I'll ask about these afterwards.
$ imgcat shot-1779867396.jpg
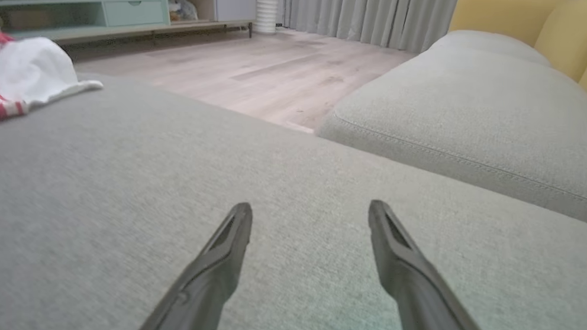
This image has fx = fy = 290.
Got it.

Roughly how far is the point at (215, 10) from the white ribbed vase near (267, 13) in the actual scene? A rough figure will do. 0.8 metres
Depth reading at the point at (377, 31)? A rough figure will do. 3.3 metres
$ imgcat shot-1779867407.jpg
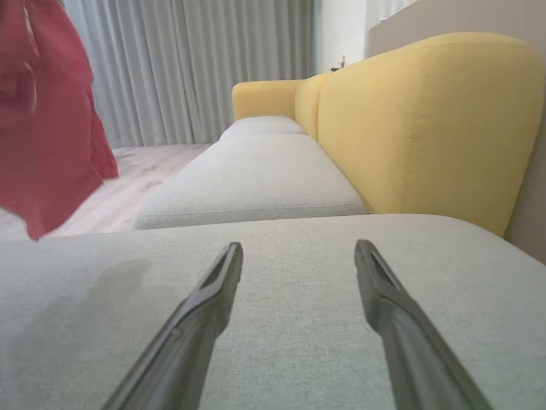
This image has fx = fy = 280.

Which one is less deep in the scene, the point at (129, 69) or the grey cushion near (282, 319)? The grey cushion near (282, 319)
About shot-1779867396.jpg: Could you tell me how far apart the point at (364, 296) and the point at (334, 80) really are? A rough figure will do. 1.9 metres
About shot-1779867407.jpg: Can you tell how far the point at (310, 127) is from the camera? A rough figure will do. 1.8 metres
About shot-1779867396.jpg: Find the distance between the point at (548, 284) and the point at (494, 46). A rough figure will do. 1.6 metres
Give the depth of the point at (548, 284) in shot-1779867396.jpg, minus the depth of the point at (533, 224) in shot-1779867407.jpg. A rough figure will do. -0.4 metres
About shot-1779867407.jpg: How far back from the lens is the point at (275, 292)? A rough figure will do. 0.3 metres
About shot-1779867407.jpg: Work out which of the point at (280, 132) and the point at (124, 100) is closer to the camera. The point at (280, 132)
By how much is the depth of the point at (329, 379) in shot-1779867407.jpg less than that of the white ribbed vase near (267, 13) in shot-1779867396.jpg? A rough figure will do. 2.9 metres
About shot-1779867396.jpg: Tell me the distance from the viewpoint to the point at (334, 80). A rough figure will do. 1.9 metres
